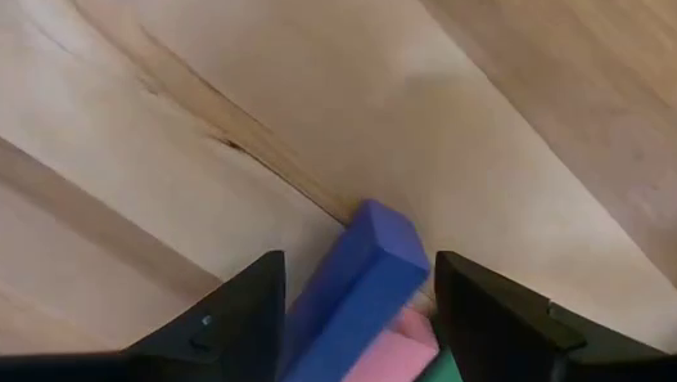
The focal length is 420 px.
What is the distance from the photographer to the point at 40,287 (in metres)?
0.121

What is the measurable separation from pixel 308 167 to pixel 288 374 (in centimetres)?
5.5

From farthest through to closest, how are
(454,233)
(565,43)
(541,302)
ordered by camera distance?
(454,233) → (565,43) → (541,302)

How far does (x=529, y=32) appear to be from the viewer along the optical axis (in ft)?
0.324

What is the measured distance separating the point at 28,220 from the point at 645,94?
0.166 meters

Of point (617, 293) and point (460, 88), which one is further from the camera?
point (617, 293)

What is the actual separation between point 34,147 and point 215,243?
51 millimetres

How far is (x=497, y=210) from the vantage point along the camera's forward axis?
119 mm

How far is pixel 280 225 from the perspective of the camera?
0.383 ft

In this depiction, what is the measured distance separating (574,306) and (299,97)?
0.112 meters

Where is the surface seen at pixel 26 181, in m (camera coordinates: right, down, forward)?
(-0.081, -0.002, 0.106)

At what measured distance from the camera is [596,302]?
0.137 meters

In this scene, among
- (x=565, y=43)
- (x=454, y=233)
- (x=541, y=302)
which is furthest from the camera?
(x=454, y=233)

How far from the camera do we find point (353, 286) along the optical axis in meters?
0.100

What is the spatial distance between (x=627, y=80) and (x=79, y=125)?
0.448ft

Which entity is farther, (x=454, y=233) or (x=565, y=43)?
(x=454, y=233)

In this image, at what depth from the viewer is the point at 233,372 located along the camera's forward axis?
6.2 cm

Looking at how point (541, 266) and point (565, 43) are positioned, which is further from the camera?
point (541, 266)

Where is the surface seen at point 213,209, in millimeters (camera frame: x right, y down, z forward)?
(-34, 5, 113)

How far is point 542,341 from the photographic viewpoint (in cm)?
6.4

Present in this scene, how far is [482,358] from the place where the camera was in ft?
0.271

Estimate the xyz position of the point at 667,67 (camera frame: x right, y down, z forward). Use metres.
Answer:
(0.082, -0.031, 0.104)

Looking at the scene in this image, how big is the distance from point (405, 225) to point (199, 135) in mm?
58
